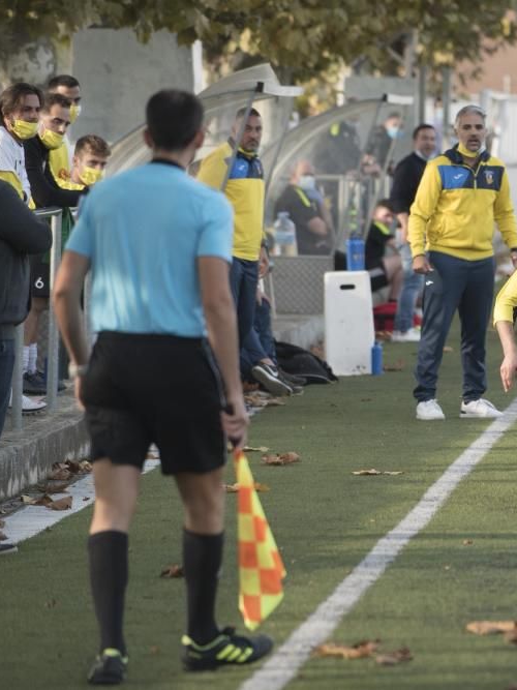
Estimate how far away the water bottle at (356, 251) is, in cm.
3291.7
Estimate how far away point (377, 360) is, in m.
27.904
